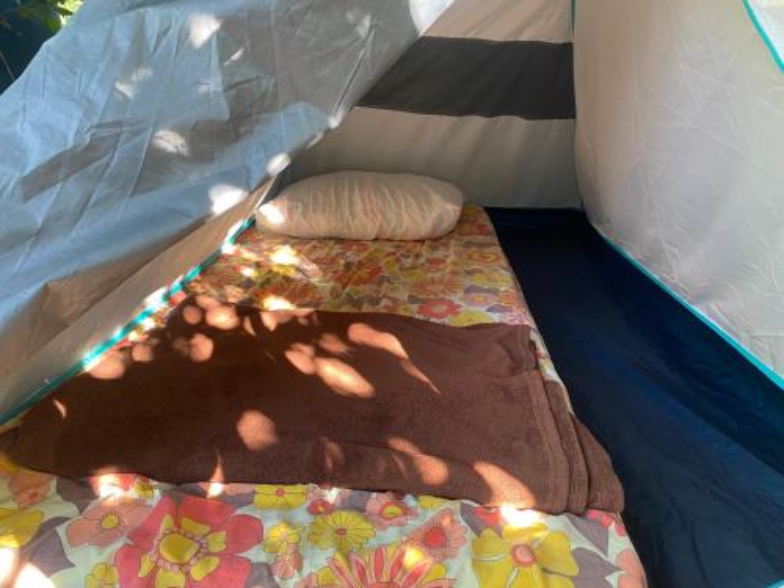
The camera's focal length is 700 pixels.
The pillow at pixel (364,207) or pixel (781,336), which one's closer? pixel (781,336)
0.7 metres: is pixel (91,480) farther than that from the camera? Yes or no? Yes.
Work out which of pixel (5,273) and pixel (162,416) is closer to the camera. pixel (5,273)
How far off is pixel (162,416) from the pillow at pixel (364,207), in meters? Leave out the unit. 0.96
Report the point-to-point distance between pixel (5,273) and pixel (91,480). Report lengths in meters. Leave out the unit. 0.44
